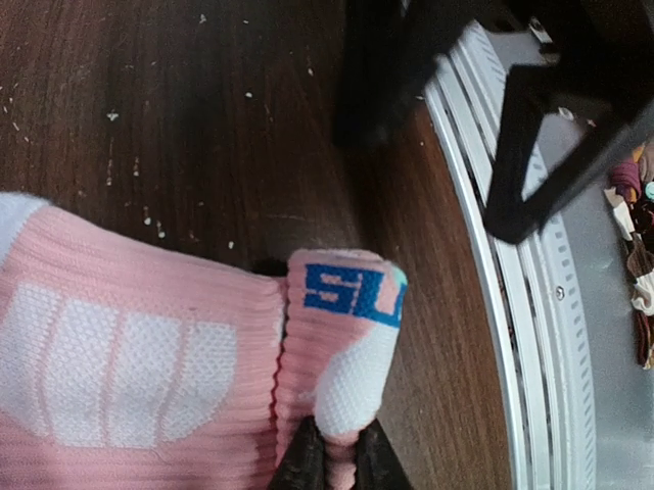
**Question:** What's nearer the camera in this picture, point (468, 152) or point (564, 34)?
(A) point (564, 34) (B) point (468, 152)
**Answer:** A

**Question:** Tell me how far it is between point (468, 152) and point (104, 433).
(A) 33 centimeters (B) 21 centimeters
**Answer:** B

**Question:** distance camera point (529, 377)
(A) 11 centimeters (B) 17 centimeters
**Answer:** B

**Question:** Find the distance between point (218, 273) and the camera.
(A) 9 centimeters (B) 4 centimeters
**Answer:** A

